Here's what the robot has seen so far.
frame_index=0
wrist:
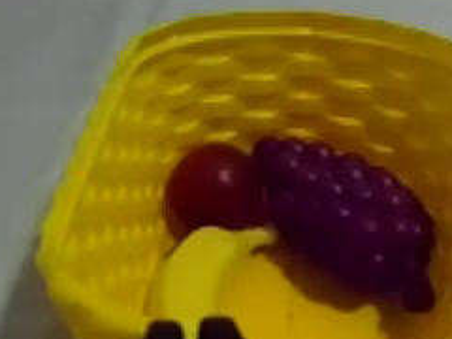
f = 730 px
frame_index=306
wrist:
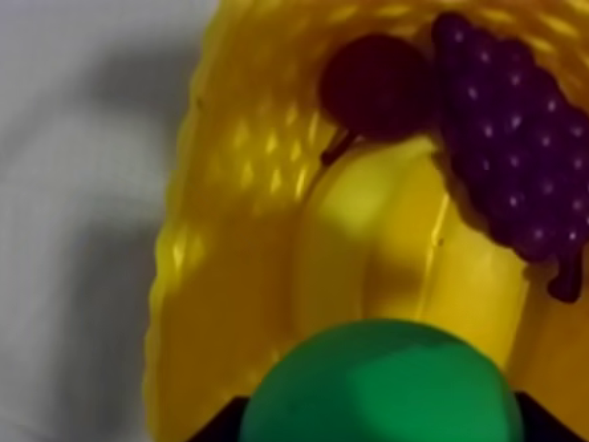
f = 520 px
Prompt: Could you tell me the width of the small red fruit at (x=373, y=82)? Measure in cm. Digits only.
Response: 5.0

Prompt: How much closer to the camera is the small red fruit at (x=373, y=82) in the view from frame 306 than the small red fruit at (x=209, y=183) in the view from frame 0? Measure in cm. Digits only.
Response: 16.3

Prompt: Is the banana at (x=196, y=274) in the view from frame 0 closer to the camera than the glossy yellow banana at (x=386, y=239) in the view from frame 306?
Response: No.

